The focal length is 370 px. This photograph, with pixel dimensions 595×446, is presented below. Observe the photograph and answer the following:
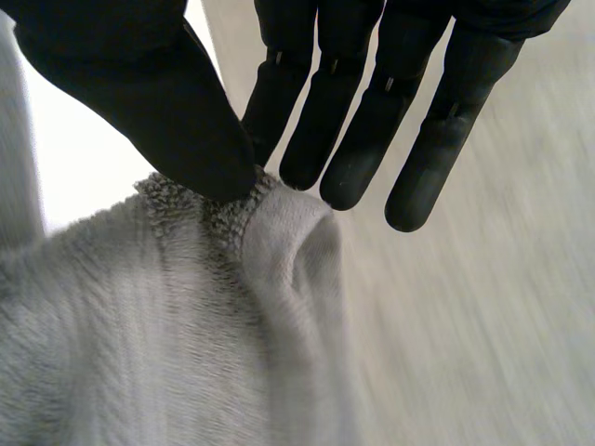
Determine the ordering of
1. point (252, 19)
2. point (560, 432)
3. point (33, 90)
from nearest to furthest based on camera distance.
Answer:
1. point (33, 90)
2. point (560, 432)
3. point (252, 19)

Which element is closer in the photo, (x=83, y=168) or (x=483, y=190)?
(x=83, y=168)

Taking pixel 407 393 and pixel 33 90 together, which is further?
pixel 407 393

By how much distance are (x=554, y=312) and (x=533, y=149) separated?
0.24m

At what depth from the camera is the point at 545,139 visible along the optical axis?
54.3 cm

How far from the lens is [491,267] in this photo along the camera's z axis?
1.793 feet

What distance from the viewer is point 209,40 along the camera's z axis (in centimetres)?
73.7

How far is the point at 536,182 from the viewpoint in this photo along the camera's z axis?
1.772 ft

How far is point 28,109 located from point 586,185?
66.7 centimetres

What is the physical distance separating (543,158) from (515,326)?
25.2 cm

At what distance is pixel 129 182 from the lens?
13.93 inches

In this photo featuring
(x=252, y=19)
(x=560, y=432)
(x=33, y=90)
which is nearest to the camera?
(x=33, y=90)

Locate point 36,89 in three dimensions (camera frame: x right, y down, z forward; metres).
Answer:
(-0.202, -0.102, 0.285)

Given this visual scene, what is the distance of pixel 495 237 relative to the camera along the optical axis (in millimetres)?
549

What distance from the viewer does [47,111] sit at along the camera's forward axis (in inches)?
11.36

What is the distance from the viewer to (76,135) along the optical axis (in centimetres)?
30.9

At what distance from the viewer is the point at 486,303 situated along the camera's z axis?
543mm

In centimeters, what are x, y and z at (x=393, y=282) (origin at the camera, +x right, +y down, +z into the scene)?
(16.0, 10.0, 58.8)

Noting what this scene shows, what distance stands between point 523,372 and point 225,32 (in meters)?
0.80

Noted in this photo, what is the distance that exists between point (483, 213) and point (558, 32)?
29.8 cm

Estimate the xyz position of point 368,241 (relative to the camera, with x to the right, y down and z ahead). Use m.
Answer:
(0.123, 0.035, 0.608)

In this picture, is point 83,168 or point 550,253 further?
point 550,253

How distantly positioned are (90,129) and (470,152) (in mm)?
524
